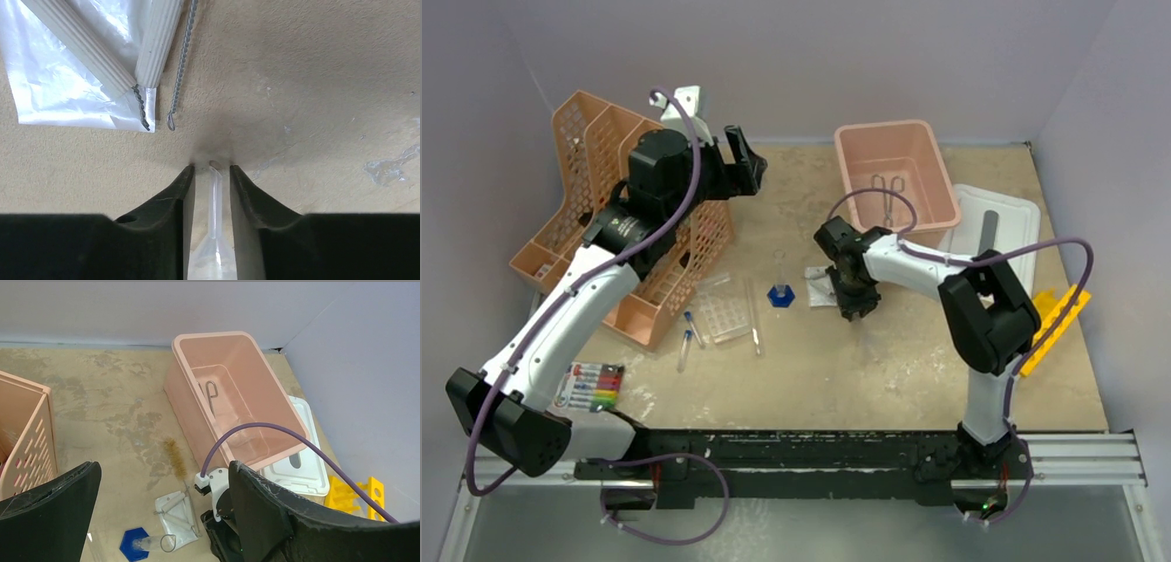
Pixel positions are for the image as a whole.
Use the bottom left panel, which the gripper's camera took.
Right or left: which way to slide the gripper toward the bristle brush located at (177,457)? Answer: right
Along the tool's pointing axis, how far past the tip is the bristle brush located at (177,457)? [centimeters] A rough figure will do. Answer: 23
